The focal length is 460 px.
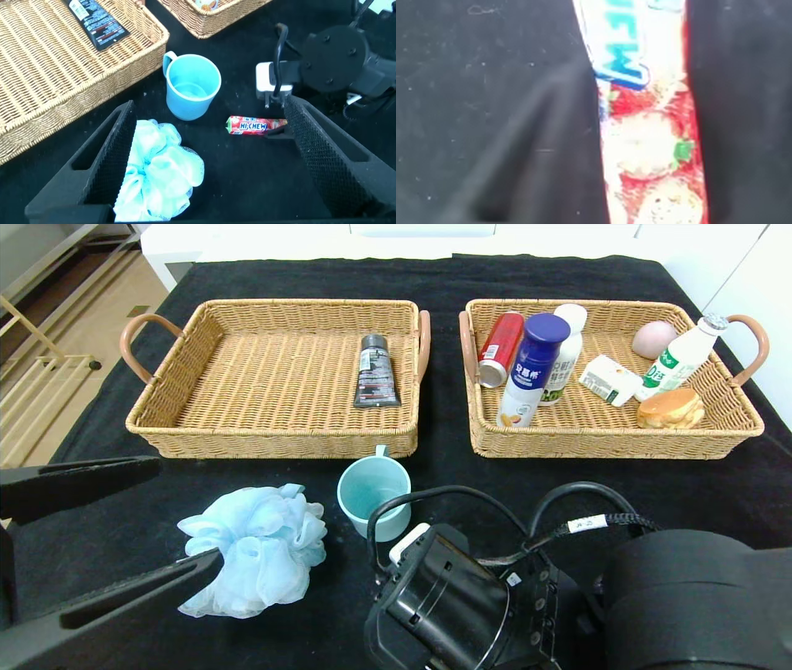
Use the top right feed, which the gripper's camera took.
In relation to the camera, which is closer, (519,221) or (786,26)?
(519,221)

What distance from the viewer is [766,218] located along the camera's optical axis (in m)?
0.150

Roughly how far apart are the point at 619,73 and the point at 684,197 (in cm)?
4.1

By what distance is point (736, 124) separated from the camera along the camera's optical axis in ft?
0.443

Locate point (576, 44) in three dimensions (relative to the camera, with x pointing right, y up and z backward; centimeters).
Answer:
(-0.4, 1.8, -12.8)

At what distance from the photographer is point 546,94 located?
11.1cm

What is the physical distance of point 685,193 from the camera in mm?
128

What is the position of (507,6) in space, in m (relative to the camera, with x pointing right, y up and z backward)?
(-0.022, 0.028, -0.125)

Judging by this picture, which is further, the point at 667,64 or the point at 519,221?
the point at 667,64

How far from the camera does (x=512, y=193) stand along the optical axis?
0.092m

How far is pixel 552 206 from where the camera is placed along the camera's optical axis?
9.3 cm

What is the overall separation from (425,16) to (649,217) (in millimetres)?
80

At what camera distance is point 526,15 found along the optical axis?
0.125 metres

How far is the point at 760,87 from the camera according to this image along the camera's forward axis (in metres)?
0.129

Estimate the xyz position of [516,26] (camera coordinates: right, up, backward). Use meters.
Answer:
(-0.020, 0.023, -0.127)

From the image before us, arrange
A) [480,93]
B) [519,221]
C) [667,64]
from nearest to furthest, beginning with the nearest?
[519,221], [667,64], [480,93]

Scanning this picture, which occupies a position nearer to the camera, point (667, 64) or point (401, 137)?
point (667, 64)

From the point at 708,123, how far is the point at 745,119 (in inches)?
0.44

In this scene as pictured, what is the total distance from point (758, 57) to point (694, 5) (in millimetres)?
24

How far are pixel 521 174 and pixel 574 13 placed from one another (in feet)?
0.161

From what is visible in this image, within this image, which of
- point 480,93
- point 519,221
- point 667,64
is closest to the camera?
point 519,221

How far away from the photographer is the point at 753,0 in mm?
119
